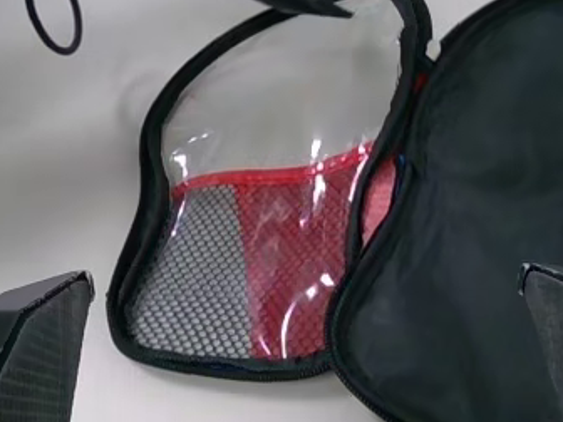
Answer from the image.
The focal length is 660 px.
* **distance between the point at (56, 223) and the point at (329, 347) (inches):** 6
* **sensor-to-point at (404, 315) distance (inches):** 11
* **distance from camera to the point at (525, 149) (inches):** 12
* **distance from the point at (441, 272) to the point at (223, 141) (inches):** 6
